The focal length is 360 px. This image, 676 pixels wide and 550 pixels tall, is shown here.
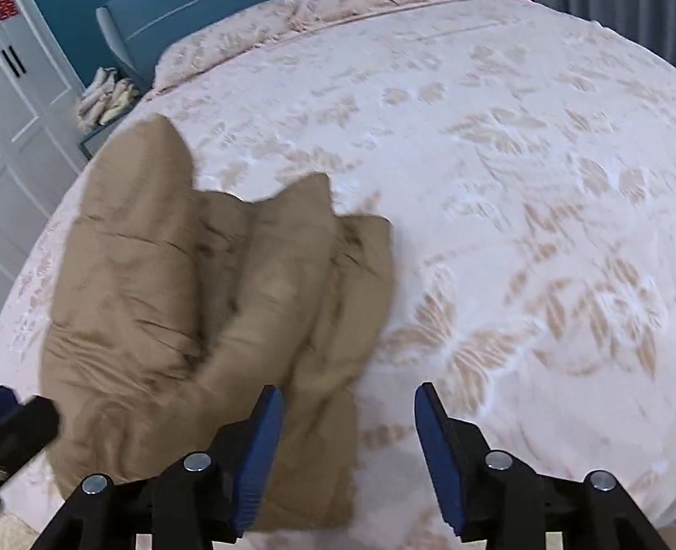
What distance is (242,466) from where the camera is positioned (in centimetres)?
7.6

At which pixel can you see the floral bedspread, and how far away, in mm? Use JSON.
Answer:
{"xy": [553, 221], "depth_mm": 298}

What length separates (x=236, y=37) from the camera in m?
1.183

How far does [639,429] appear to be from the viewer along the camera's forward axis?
0.164 m

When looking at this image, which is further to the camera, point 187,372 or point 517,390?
point 517,390

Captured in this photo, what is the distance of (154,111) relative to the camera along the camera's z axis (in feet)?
3.601

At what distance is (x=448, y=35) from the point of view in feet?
2.434

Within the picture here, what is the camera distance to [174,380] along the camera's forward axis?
0.169 m

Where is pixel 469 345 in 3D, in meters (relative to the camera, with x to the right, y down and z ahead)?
(0.096, 0.051, 0.251)

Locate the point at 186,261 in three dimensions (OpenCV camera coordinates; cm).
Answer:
(-8.6, -0.9, 19.4)

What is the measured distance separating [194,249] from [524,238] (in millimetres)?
270

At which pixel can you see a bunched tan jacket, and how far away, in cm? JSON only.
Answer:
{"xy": [206, 303], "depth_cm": 21.2}

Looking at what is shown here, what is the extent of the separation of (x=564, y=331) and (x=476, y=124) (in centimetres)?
32.4

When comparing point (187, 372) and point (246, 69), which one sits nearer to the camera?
point (187, 372)

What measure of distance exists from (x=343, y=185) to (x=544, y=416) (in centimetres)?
33.0

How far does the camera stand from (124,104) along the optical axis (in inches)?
59.52

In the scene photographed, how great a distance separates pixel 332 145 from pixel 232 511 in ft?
1.621

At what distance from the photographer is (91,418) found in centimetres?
15.0

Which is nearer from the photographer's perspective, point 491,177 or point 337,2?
point 491,177
